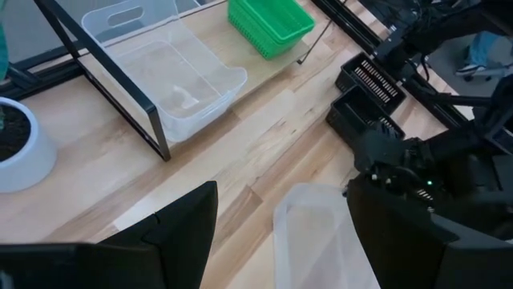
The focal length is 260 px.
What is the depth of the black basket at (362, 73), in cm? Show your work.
True size: about 16.3 cm
Edge pixels: (343, 64), (394, 110)
Size in the image = sqrt((394 - 343)^2 + (110 - 64)^2) = 69 px
Distance = focal length * true size / size in the image = 260 * 16.3 / 69 = 61.4 cm
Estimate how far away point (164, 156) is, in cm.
38.6
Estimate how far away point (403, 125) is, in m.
0.669
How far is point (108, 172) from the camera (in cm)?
37.5
